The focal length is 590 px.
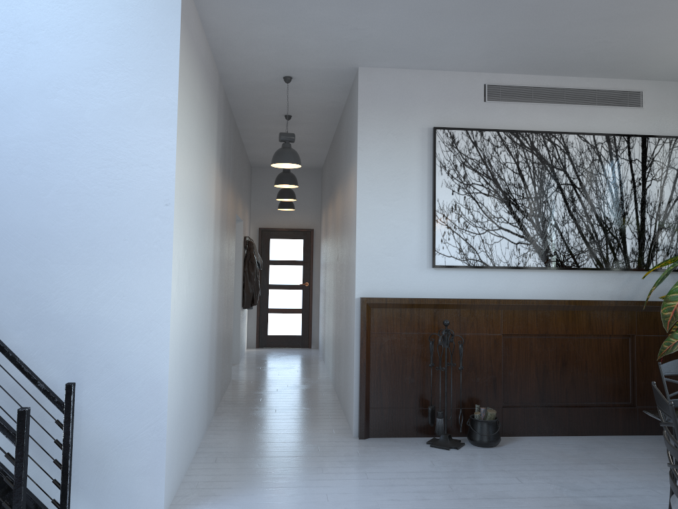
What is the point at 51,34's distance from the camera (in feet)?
11.6

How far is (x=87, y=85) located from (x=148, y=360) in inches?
66.7

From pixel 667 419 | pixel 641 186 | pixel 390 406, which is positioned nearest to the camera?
pixel 667 419

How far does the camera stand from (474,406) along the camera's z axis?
5218 millimetres

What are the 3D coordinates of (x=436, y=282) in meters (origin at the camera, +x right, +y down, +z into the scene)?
(0.88, 0.47, 5.29)

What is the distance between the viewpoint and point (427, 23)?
4387 millimetres

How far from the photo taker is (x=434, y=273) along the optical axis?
209 inches

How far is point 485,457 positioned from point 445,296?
54.3 inches

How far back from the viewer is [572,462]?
15.0 feet

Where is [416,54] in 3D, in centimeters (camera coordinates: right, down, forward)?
(66, -151, 503)

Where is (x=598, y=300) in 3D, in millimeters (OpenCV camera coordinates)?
(2362, 632, 5333)

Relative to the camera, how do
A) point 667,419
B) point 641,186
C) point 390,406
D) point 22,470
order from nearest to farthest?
point 22,470, point 667,419, point 390,406, point 641,186

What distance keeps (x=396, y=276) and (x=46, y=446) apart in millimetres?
3012

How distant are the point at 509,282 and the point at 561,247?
57 centimetres

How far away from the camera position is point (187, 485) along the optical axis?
3948mm

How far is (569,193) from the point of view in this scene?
5.42 metres

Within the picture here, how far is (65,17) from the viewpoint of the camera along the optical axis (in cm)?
355

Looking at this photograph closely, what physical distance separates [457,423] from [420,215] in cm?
188

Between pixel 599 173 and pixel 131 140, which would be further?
pixel 599 173

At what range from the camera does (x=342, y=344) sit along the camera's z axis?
626 cm

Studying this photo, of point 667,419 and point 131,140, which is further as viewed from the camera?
point 131,140

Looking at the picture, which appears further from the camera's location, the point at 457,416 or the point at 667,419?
the point at 457,416

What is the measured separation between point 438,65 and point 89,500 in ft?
14.1
